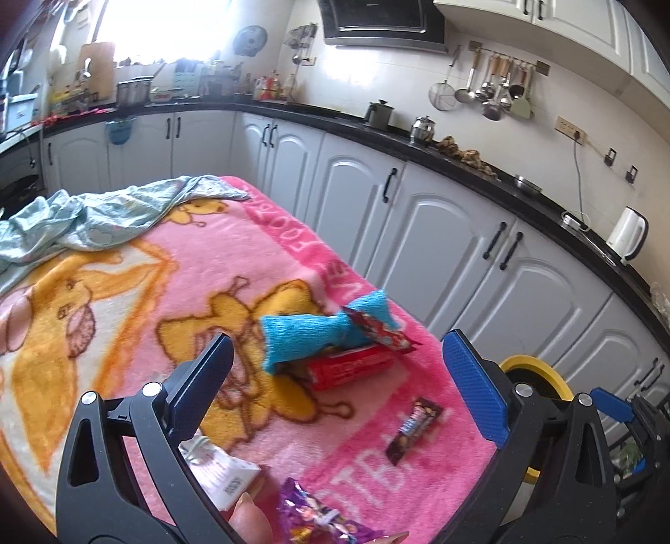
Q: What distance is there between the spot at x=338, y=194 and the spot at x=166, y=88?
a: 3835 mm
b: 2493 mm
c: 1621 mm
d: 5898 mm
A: c: 1621 mm
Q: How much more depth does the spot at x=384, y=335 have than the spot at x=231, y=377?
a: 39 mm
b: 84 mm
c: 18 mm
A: a: 39 mm
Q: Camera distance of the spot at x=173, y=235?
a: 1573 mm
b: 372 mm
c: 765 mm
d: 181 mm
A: b: 372 mm
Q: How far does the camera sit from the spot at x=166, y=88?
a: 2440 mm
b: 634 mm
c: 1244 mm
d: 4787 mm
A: c: 1244 mm
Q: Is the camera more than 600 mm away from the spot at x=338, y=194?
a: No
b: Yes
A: b: Yes
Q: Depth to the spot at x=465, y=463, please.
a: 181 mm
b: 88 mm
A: a: 181 mm
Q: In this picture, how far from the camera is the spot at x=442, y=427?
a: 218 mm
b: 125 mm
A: a: 218 mm
